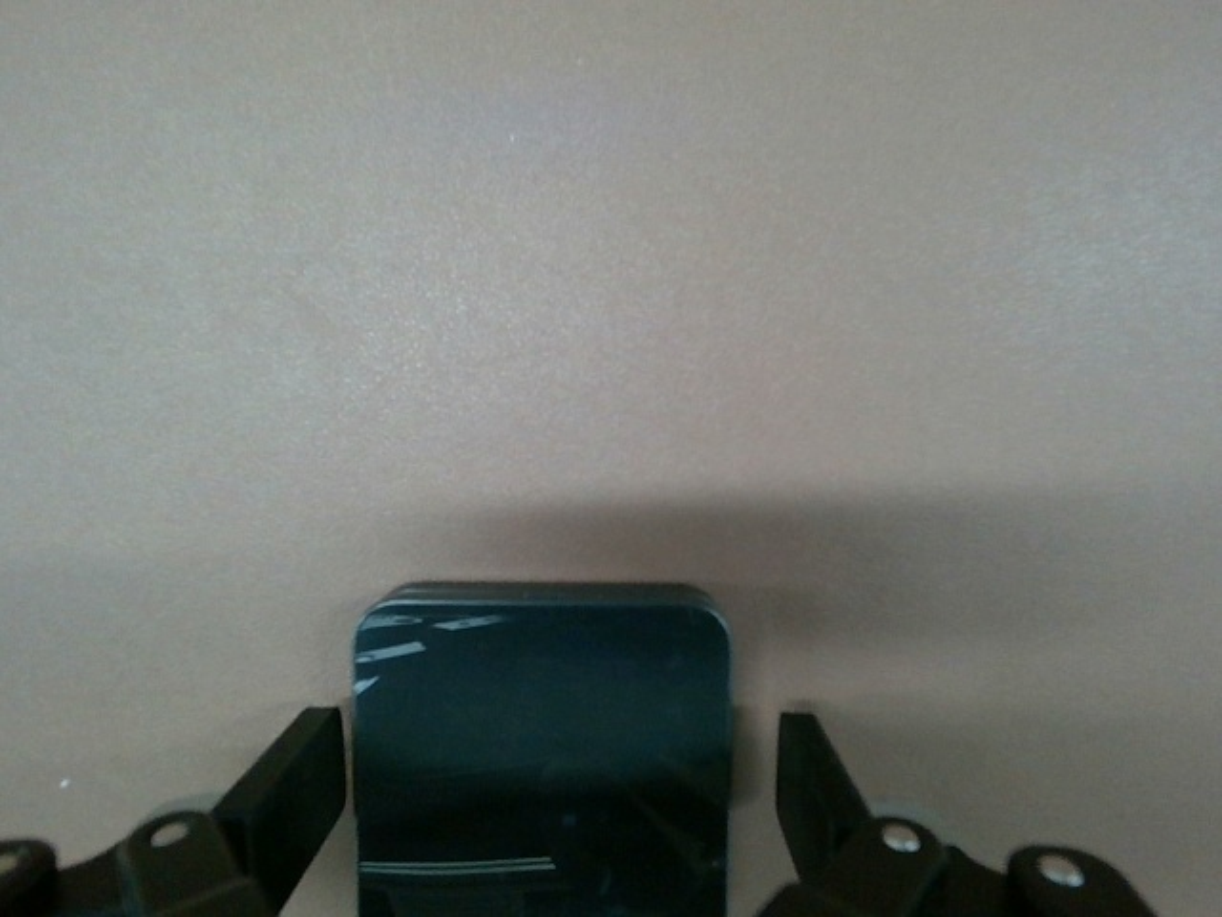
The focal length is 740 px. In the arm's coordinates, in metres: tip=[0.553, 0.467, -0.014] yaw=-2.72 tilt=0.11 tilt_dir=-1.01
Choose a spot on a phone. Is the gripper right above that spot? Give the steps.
Phone: pixel (543, 753)
Where the gripper would land: (567, 730)
Offset right in the picture ≈ -0.002 m
Offset up in the picture ≈ 0.004 m
Picture right, in the arm's axes = (cos(yaw), sin(yaw)) = (cos(-2.72), sin(-2.72)) = (-0.912, -0.409)
Picture up, in the arm's axes = (-sin(yaw), cos(yaw)) = (0.409, -0.912)
Move = offset right × picture right + offset up × picture up = -0.002 × (-0.912, -0.409) + 0.004 × (0.409, -0.912) = (0.003, -0.003) m
Goal = tip + move = (0.553, 0.467) + (0.003, -0.003) = (0.556, 0.464) m
Length of the move = √(0.003² + (-0.003)²) = 0.004 m
Lined up (within 0.02 m)? 0.004 < 0.02, so yes
